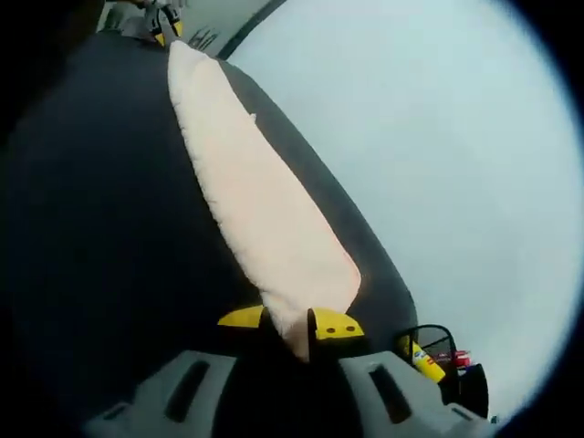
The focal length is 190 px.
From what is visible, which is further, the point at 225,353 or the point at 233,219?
the point at 233,219

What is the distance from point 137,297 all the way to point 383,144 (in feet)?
1.85

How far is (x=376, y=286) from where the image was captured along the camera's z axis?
29.5cm

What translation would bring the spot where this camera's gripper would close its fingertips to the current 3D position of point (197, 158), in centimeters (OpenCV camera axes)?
(-9.5, -11.0, 2.5)

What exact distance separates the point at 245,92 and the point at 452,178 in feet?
1.98

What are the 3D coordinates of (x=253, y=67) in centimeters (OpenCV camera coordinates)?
(-16.6, -67.4, 64.5)

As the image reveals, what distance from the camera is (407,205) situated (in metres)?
0.44

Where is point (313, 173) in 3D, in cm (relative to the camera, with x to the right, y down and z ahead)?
(4.8, -9.6, 39.9)

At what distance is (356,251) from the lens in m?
0.32

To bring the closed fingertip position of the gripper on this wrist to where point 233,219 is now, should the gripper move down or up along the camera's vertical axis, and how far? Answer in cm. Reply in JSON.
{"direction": "up", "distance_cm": 5.5}

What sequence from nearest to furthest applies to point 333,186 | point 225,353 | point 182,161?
point 225,353 → point 182,161 → point 333,186

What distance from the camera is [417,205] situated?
0.42m

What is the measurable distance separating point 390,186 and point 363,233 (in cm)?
16.2

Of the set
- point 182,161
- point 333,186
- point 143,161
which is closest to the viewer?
point 143,161

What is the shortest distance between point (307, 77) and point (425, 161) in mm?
471

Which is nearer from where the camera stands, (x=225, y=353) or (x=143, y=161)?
(x=225, y=353)

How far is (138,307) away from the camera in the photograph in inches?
2.70

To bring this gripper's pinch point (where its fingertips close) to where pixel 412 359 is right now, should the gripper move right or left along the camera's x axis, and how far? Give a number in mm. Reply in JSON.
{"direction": "right", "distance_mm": 161}

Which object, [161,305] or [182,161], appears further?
[182,161]

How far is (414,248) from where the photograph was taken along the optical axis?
43.8 cm

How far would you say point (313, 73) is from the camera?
522mm

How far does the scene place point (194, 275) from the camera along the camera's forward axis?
0.351 feet

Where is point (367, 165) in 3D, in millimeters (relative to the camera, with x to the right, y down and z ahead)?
(211, -148, 489)

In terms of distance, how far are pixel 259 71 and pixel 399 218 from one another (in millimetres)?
773

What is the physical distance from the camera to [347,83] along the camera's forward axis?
473 millimetres

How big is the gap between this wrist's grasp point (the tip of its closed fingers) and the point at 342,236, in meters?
0.20

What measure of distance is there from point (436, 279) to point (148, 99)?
2.310ft
